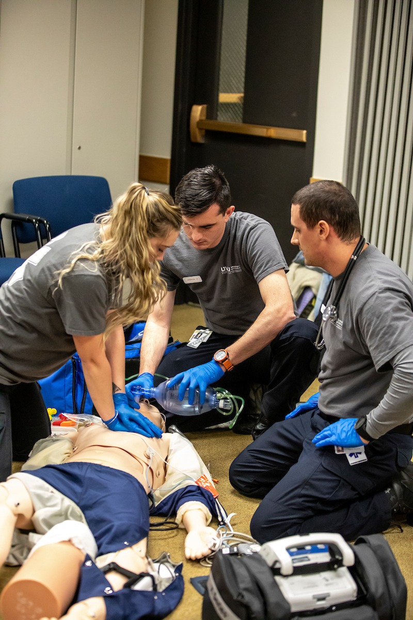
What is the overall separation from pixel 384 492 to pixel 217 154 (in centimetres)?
283

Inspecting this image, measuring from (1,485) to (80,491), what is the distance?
0.70 feet

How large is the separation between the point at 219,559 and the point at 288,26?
322 cm

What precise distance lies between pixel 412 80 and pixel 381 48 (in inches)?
9.7

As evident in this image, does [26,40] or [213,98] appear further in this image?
[213,98]

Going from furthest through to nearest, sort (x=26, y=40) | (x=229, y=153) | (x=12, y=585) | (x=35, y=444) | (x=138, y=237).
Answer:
(x=229, y=153), (x=26, y=40), (x=35, y=444), (x=138, y=237), (x=12, y=585)

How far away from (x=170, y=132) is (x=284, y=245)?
44.2 inches

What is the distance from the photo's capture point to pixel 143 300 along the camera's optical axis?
1853 millimetres

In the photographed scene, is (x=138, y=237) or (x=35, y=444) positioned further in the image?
(x=35, y=444)

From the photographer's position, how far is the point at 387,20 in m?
3.31

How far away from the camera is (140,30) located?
396 cm

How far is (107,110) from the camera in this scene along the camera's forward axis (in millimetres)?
3932

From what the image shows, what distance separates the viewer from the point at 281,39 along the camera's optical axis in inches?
150

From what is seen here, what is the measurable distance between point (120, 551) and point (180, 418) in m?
1.10

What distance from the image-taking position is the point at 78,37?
370cm

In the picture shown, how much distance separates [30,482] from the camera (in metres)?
1.64

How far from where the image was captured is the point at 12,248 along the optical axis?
3.59 m

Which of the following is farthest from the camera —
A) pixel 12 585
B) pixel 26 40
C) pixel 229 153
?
pixel 229 153

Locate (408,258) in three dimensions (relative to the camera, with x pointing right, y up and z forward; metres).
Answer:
(1.08, 0.28, 3.51)

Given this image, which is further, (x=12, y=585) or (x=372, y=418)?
(x=372, y=418)

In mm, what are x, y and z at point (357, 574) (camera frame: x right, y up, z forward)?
(345, -604, 1497)

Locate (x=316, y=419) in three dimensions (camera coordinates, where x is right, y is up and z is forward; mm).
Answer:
(348, -346, 2076)

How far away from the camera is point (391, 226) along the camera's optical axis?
349 cm
